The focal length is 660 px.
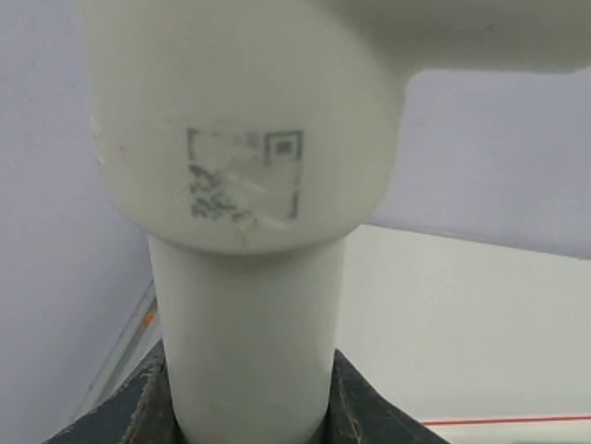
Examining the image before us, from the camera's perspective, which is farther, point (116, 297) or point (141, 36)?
point (116, 297)

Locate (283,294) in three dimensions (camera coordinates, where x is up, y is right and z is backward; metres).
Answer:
(-0.009, -0.002, -0.084)

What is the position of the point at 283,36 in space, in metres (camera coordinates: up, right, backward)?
(0.017, -0.001, -0.063)

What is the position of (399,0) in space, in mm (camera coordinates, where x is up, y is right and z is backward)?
(20, 9, -62)

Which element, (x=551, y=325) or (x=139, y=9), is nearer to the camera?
(x=139, y=9)

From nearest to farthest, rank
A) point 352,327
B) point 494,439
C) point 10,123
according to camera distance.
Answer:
point 10,123, point 494,439, point 352,327

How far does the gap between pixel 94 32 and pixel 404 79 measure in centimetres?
3.3

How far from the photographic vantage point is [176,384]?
102mm

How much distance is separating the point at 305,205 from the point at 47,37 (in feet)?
1.235

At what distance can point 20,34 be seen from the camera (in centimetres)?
37.5

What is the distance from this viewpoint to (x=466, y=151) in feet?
1.858

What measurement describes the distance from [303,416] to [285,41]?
0.063 meters

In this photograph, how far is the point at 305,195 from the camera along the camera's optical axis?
0.238ft

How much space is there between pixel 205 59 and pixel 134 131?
12 millimetres

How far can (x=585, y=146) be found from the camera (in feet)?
1.771

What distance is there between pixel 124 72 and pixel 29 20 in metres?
0.356

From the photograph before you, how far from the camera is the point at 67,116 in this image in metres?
0.436

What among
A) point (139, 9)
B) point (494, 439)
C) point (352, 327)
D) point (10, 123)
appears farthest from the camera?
point (352, 327)

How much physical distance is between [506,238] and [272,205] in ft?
1.882

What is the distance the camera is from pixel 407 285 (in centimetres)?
56.9

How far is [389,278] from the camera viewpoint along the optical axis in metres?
0.575

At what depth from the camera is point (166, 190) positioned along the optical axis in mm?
72
